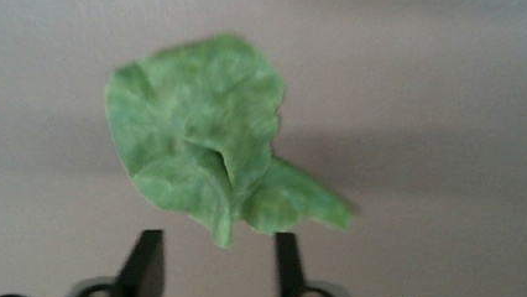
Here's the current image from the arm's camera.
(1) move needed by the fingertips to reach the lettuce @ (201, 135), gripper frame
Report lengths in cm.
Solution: 1.4 to the left, then 3.2 up, then 8.9 forward
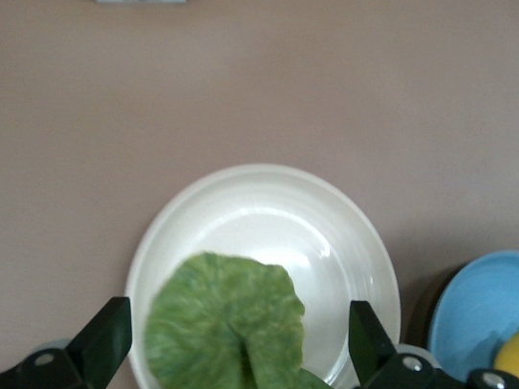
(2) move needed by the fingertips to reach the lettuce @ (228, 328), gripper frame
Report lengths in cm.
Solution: 1.4 to the left, then 4.7 down, then 8.3 forward
